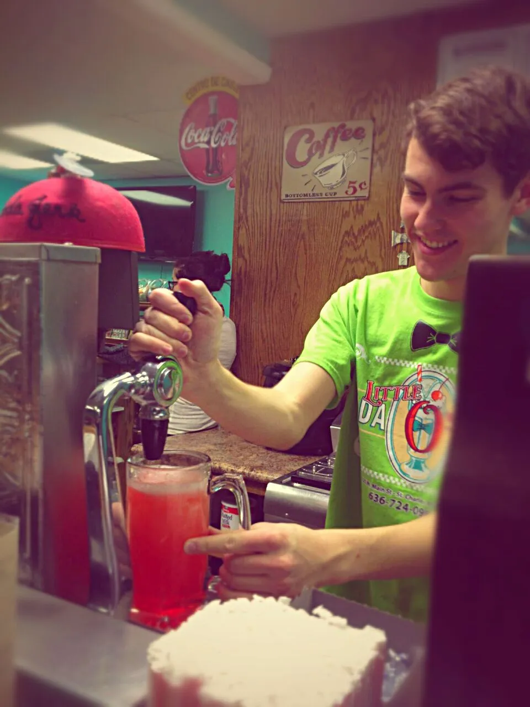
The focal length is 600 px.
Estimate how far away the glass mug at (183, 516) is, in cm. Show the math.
Opposite edges: (167, 451), (167, 631)
True size ≈ 18.5 cm
Size in pixels = 631 − 451 = 180 px
Depth = focal length × true size ÷ size in pixels = 600 × 18.5 ÷ 180 = 61.7 cm
